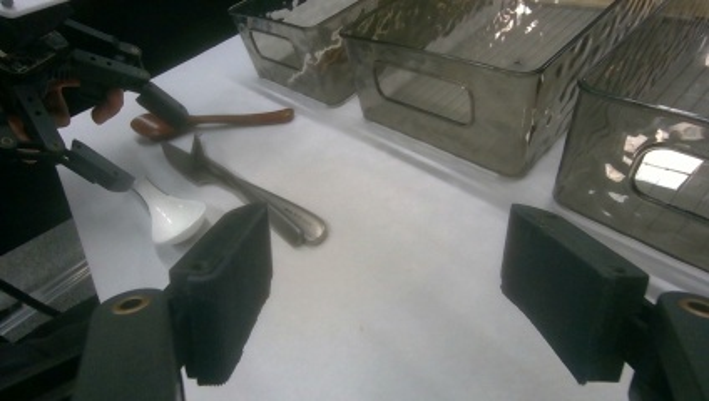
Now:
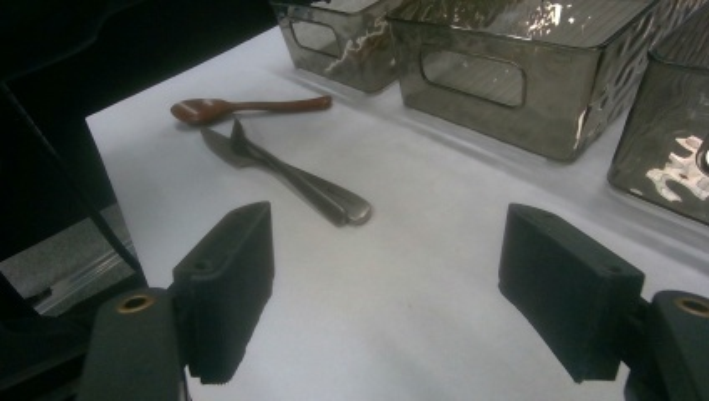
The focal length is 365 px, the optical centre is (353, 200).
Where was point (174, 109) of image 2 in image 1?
[134, 123]
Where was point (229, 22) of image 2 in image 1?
[199, 23]
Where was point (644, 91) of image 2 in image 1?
[578, 115]
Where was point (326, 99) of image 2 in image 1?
[288, 112]
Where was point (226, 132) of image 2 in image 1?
[186, 148]
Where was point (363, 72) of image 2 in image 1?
[324, 85]
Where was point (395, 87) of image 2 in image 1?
[355, 100]
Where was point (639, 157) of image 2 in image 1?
[580, 175]
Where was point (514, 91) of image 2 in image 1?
[463, 109]
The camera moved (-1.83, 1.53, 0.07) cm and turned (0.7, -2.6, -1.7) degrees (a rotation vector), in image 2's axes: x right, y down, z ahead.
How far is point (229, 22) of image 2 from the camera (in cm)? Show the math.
Same point in image 1: (199, 23)
Lens distortion: small
Without the rotation = (199, 23) rotated by (-0.7, 2.6, 1.7) degrees = (224, 27)
Parallax in x = 224 - 229 = -5 px, too small to triangulate
Depth by eye ≈ 115.6 cm
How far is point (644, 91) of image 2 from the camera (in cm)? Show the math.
Same point in image 1: (578, 115)
Lens distortion: small
Without the rotation = (578, 115) rotated by (-0.7, 2.6, 1.7) degrees = (603, 124)
Parallax in x = 603 - 644 = -41 px
Pixels from centre = 603 - 353 = 250 px
Depth = (focal length × move right - pixels from centre × move ahead) / parallax = (365 × (-1.83) - 250 × 0.07) / (-41) = (-667.95 - 17.5) / (-41) = -685.45 / (-41) = 16.7 cm
